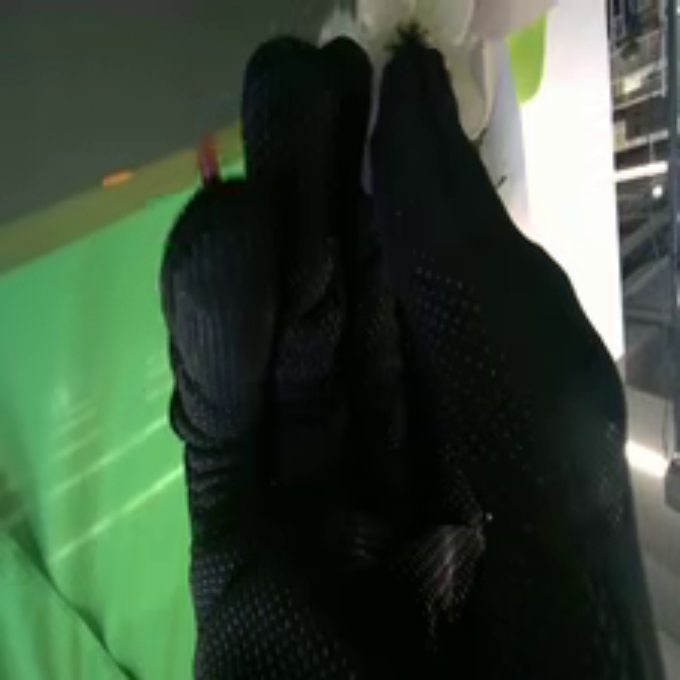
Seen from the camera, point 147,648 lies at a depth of 113.4 centimeters.
